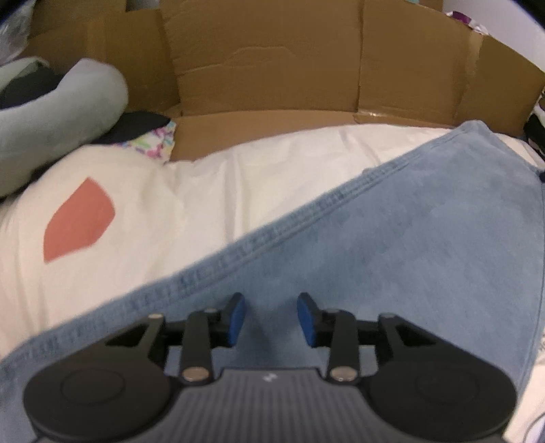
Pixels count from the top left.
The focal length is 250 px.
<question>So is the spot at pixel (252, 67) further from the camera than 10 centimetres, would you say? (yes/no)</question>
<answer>yes</answer>
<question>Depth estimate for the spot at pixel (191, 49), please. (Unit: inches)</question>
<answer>9.7 inches</answer>
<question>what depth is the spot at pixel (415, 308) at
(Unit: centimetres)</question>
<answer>11.5 centimetres</answer>
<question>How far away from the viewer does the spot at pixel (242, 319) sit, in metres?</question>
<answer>0.124 metres</answer>
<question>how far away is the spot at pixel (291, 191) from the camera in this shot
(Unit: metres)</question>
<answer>0.193 metres</answer>
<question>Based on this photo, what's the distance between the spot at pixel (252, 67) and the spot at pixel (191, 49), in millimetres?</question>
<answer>87 millimetres</answer>
